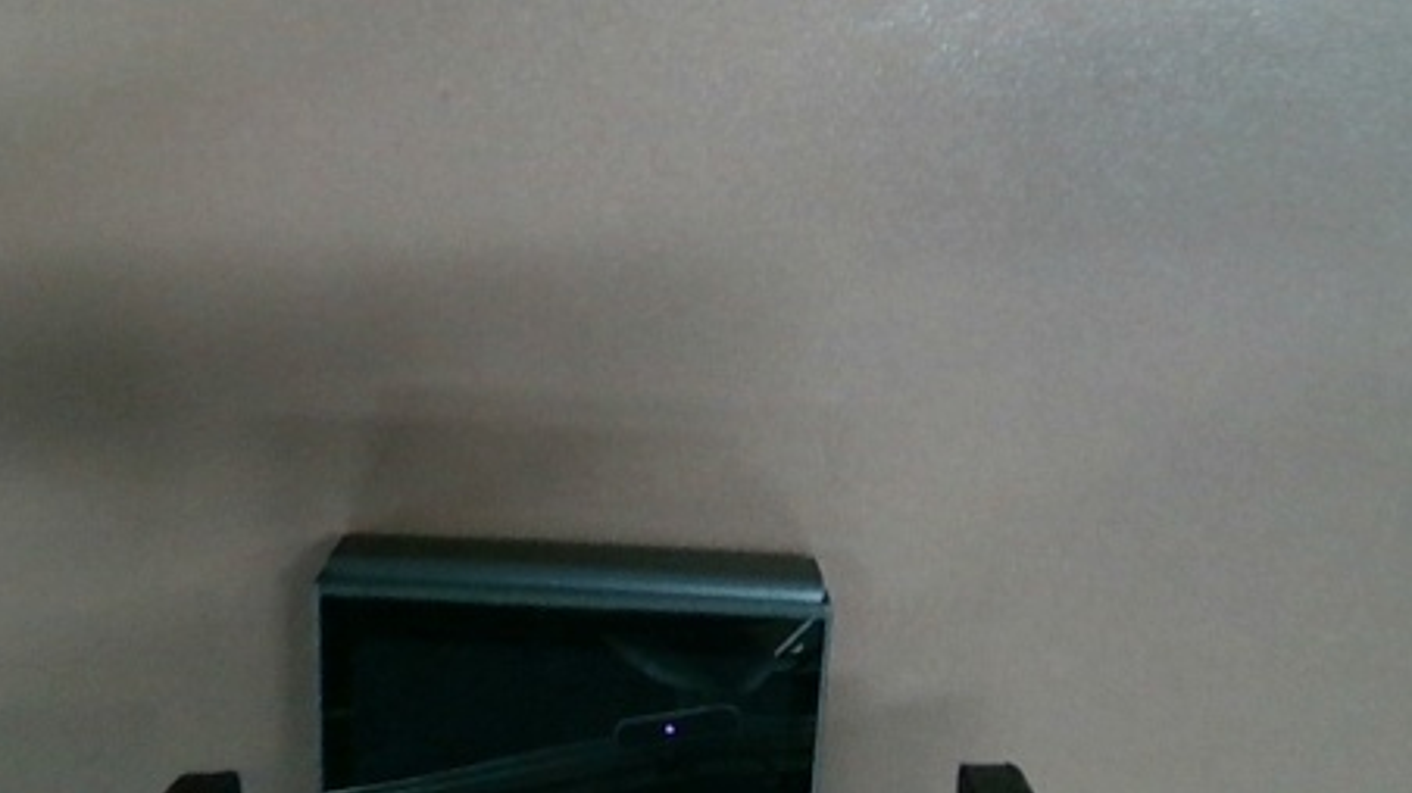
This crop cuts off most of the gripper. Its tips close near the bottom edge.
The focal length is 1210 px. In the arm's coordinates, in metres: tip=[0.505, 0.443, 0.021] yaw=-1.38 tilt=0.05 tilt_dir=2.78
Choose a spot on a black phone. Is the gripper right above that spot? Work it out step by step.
Black phone: pixel (573, 728)
Going straight down, the gripper lands at: (605, 772)
Offset right in the image ≈ -0.005 m
Offset up in the image ≈ 0.006 m
Image right, in the arm's axes = (cos(yaw), sin(yaw)) = (cos(-1.38), sin(-1.38)) = (0.190, -0.982)
Image up, in the arm's axes = (-sin(yaw), cos(yaw)) = (0.982, 0.190)
Move = offset right × image right + offset up × image up = -0.005 × (0.190, -0.982) + 0.006 × (0.982, 0.190) = (0.005, 0.006) m
Target = tip + move = (0.505, 0.443) + (0.005, 0.006) = (0.510, 0.449) m
Distance to move = √(0.005² + 0.006²) = 0.008 m
Lined up (within 0.02 m)? 0.008 < 0.02, so yes
